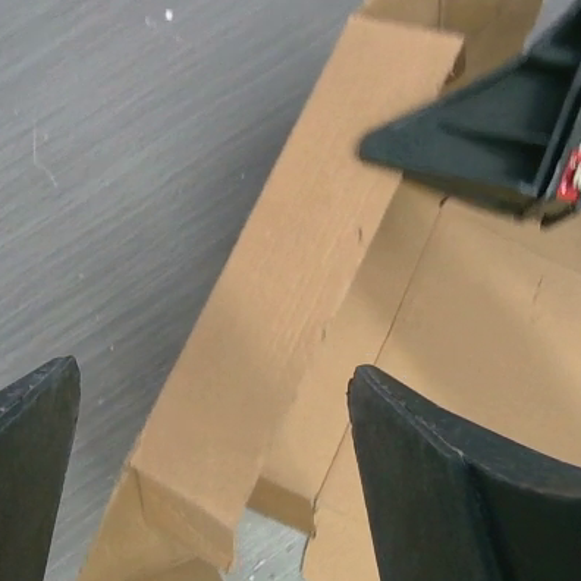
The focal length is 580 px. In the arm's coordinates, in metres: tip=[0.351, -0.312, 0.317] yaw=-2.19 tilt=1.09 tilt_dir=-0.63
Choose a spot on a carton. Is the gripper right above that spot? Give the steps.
Carton: at (530, 329)
Spot straight below the gripper: (205, 388)
Error right in the picture ≈ 0.260 m
Error up in the picture ≈ 0.060 m
Picture right, in the arm's axes = (cos(yaw), sin(yaw)) = (cos(-2.19), sin(-2.19)) = (-0.580, -0.814)
Picture up, in the arm's axes = (-sin(yaw), cos(yaw)) = (0.814, -0.580)
Move = error right × picture right + error up × picture up = 0.260 × (-0.580, -0.814) + 0.060 × (0.814, -0.580) = (-0.102, -0.246) m
New position = tip + move = (0.351, -0.312) + (-0.102, -0.246) = (0.249, -0.558) m
Distance to move = √((-0.102)² + (-0.246)²) = 0.266 m
Lined up (within 0.02 m)? 0.266 ≥ 0.02, so no
